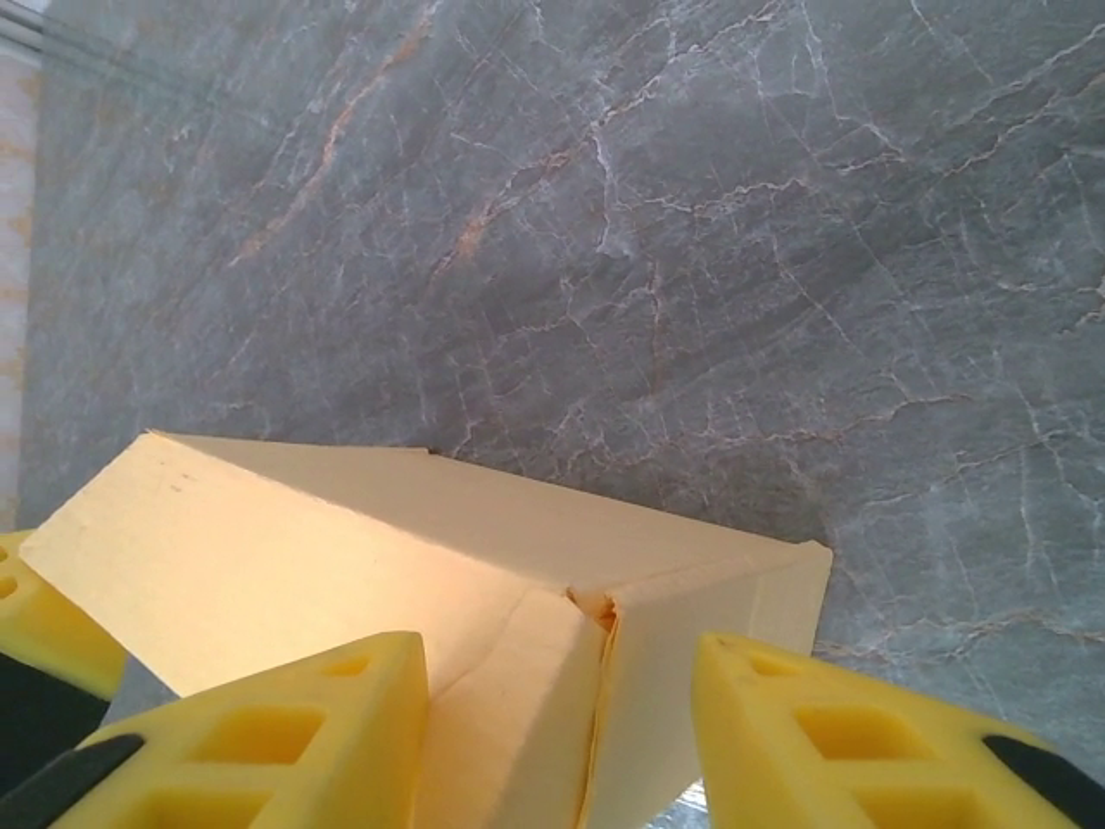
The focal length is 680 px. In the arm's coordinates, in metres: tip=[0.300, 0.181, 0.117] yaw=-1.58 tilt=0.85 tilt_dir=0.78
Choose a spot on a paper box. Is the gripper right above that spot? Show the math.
Paper box: at (346, 562)
Spot straight below the gripper: (562, 662)
Offset right in the image ≈ -0.042 m
Offset up in the image ≈ 0.011 m
Image right, in the arm's axes = (cos(yaw), sin(yaw)) = (cos(-1.58), sin(-1.58)) = (-0.009, -1.000)
Image up, in the arm's axes = (-sin(yaw), cos(yaw)) = (1.000, -0.009)
Move = offset right × image right + offset up × image up = -0.042 × (-0.009, -1.000) + 0.011 × (1.000, -0.009) = (0.011, 0.042) m
Target = tip + move = (0.300, 0.181) + (0.011, 0.042) = (0.311, 0.223) m
Length of the move = √(0.011² + 0.042²) = 0.043 m
Lined up (within 0.02 m)? 0.043 ≥ 0.02, so no
